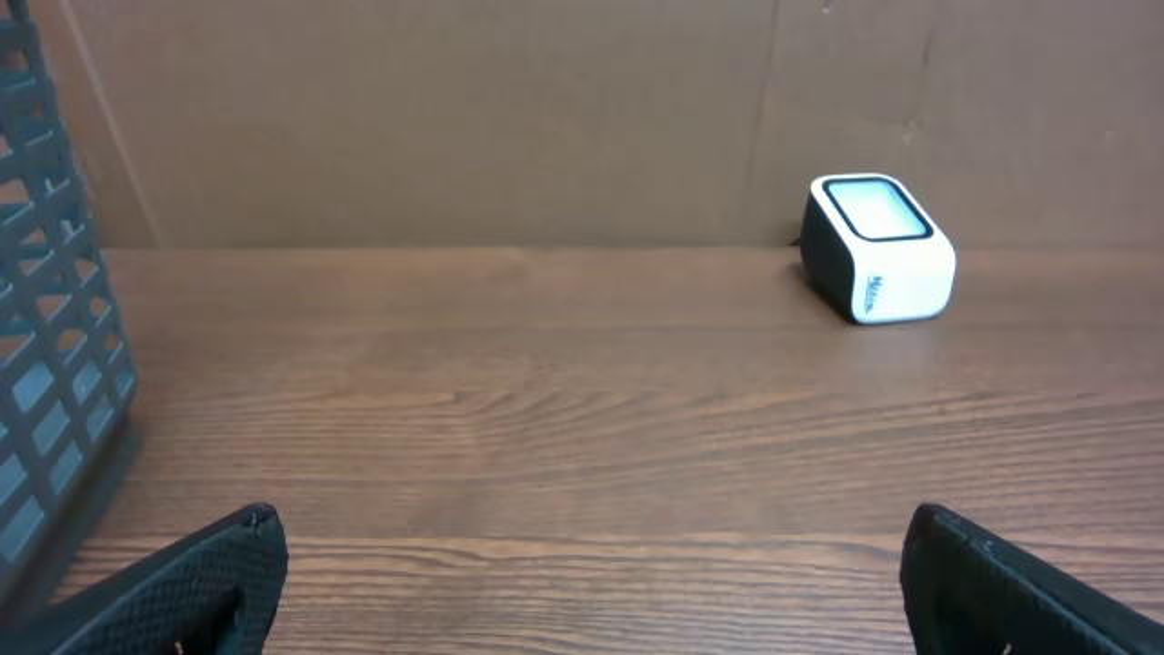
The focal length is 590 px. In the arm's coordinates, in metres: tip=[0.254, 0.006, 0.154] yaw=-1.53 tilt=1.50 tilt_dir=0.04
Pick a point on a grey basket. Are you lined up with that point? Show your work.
Grey basket: pixel (66, 366)
Spot straight below the gripper: below the picture
Offset right in the picture ≈ -0.248 m
Offset up in the picture ≈ 0.167 m
Picture right, in the arm's axes = (cos(yaw), sin(yaw)) = (cos(-1.53), sin(-1.53)) = (0.041, -0.999)
Picture up, in the arm's axes = (-sin(yaw), cos(yaw)) = (0.999, 0.041)
Move = offset right × picture right + offset up × picture up = -0.248 × (0.041, -0.999) + 0.167 × (0.999, 0.041) = (0.157, 0.255) m
Target = tip + move = (0.254, 0.006) + (0.157, 0.255) = (0.411, 0.261) m
Distance to move = √(0.157² + 0.255²) = 0.299 m
Lined up (within 0.02 m)? 0.299 ≥ 0.02, so no
